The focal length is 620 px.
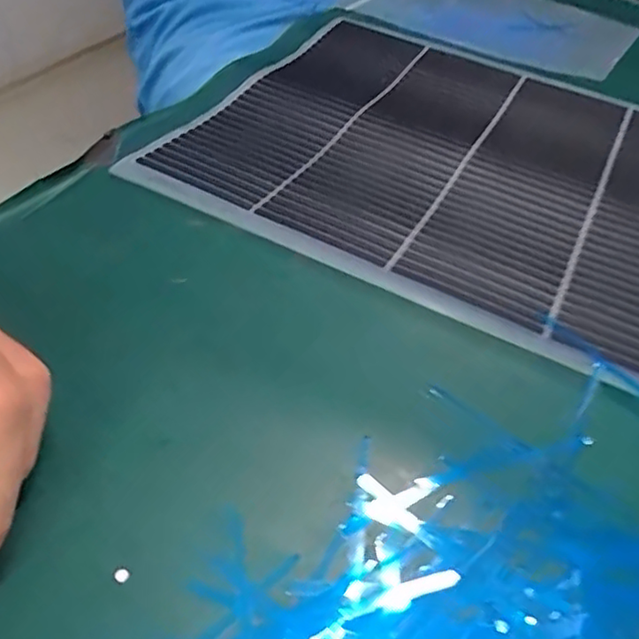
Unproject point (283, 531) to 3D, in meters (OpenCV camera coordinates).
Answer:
(-0.010, 0.058, 0.172)

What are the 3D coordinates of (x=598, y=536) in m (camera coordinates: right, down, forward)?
(0.079, 0.062, 0.182)

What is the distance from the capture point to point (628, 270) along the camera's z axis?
1.443 ft

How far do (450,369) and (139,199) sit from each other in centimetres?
14.9

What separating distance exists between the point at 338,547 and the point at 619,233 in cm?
32.4

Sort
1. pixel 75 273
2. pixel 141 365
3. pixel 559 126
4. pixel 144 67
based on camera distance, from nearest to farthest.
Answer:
pixel 141 365, pixel 75 273, pixel 559 126, pixel 144 67

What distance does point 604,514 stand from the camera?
7.34 inches

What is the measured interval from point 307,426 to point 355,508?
0.102 ft

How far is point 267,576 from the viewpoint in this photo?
0.536 ft

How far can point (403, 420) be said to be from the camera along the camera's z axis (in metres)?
0.203

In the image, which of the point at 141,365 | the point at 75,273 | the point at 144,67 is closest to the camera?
the point at 141,365

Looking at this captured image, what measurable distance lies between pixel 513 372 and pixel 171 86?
54.7 centimetres

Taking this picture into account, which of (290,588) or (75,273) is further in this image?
(75,273)

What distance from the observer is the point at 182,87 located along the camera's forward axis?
63.5 cm

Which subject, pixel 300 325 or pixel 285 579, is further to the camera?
pixel 300 325

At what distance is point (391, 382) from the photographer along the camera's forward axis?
0.213 m

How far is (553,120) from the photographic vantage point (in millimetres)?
351

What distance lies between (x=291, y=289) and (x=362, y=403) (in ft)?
0.177

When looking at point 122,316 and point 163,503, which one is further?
point 122,316

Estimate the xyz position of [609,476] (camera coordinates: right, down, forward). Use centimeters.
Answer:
(8.8, 4.8, 19.5)

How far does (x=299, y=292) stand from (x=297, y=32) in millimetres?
234

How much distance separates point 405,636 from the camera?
0.157 meters

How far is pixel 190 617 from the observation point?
0.155 meters
